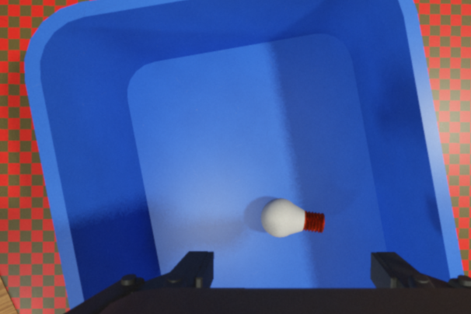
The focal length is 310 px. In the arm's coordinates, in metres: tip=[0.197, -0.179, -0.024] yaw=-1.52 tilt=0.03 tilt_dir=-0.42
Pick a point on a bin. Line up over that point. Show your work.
Bin: at (242, 130)
Where the gripper would land: (283, 220)
Offset right in the picture ≈ -0.029 m
Offset up in the picture ≈ 0.058 m
Picture right, in the arm's axes = (cos(yaw), sin(yaw)) = (cos(-1.52), sin(-1.52)) = (0.051, -0.999)
Picture up, in the arm's axes = (-sin(yaw), cos(yaw)) = (0.999, 0.051)
Move = offset right × picture right + offset up × picture up = -0.029 × (0.051, -0.999) + 0.058 × (0.999, 0.051) = (0.056, 0.032) m
New position = tip + move = (0.197, -0.179) + (0.056, 0.032) = (0.253, -0.147) m
Length of the move = √(0.056² + 0.032²) = 0.064 m
Already lined up (within 0.02 m)? 0.064 ≥ 0.02, so no
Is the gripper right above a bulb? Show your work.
Bulb: at (289, 218)
Where the gripper would land: (283, 220)
Offset right in the picture ≈ 0.004 m
Offset up in the picture ≈ 0.001 m
Picture right, in the arm's axes = (cos(yaw), sin(yaw)) = (cos(-1.52), sin(-1.52)) = (0.051, -0.999)
Picture up, in the arm's axes = (-sin(yaw), cos(yaw)) = (0.999, 0.051)
Move = offset right × picture right + offset up × picture up = 0.004 × (0.051, -0.999) + 0.001 × (0.999, 0.051) = (0.001, -0.004) m
New position = tip + move = (0.197, -0.179) + (0.001, -0.004) = (0.198, -0.183) m
Length of the move = √(0.001² + (-0.004)²) = 0.004 m
Lined up (within 0.02 m)? 0.004 < 0.02, so yes
